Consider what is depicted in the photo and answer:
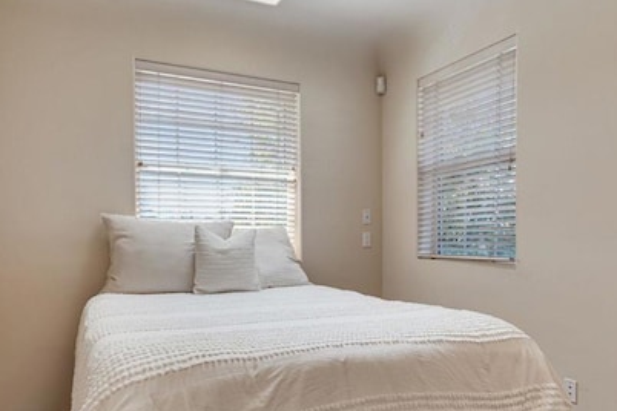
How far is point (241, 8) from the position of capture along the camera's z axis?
3.17 metres

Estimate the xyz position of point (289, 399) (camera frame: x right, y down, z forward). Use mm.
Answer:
(-50, 515, 1229)

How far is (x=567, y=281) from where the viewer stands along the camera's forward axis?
2.32 m

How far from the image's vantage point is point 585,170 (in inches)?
89.5

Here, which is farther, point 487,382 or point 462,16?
point 462,16

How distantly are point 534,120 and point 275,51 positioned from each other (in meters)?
1.79

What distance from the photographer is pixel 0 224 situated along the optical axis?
8.69ft

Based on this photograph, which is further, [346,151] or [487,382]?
[346,151]

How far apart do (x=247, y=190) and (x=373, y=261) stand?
3.70 feet

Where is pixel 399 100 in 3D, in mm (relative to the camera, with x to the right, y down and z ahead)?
(679, -772, 3618)

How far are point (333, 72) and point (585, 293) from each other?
7.49 ft

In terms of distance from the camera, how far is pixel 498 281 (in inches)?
106

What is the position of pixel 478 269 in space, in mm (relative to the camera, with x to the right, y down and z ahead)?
(1016, 386, 2841)

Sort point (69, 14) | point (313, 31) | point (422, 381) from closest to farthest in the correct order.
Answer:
1. point (422, 381)
2. point (69, 14)
3. point (313, 31)

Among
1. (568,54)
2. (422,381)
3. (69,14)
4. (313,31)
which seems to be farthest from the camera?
(313,31)

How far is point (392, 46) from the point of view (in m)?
3.67

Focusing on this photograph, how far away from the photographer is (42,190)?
2759 millimetres

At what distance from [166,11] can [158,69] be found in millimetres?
358

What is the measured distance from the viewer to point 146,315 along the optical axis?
73.6 inches

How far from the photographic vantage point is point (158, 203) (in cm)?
309

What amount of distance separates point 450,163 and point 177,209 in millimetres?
1806

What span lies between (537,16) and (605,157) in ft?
2.81

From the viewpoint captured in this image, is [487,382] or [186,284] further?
[186,284]
